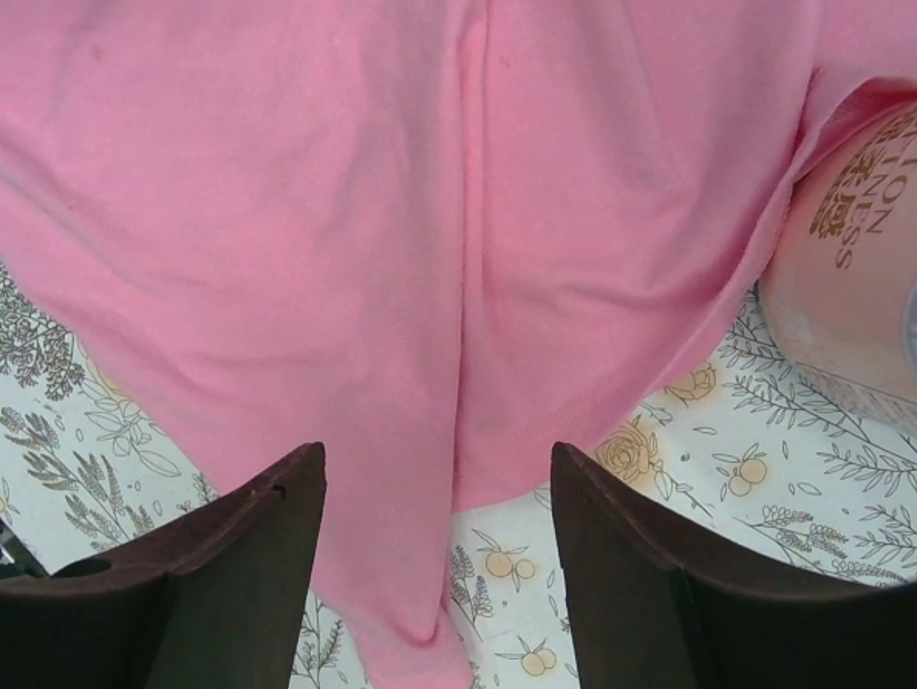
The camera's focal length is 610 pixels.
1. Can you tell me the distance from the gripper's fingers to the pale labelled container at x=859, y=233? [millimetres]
~124 mm
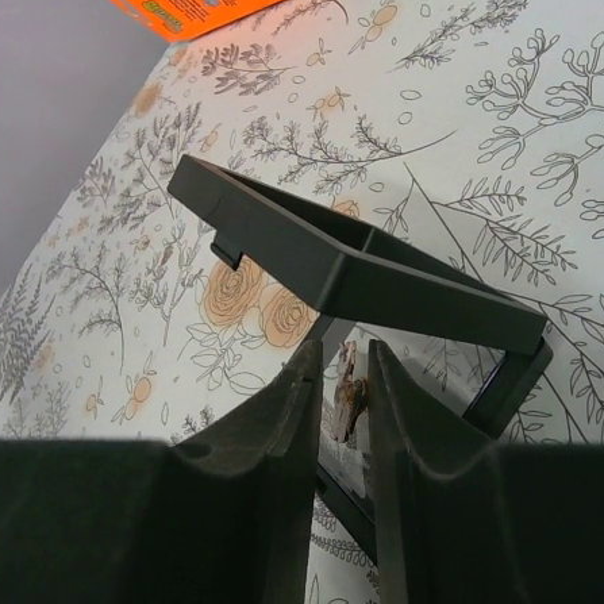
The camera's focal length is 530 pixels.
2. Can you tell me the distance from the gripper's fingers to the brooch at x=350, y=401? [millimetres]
~14 mm
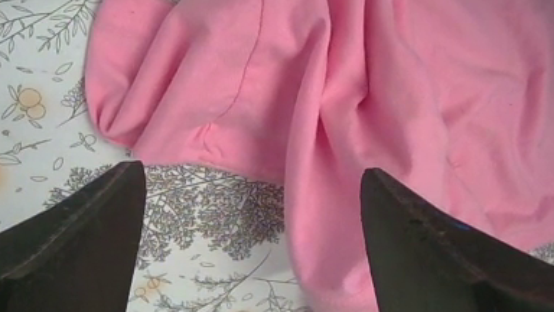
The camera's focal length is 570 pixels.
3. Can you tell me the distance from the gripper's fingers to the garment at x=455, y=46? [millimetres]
~250 mm
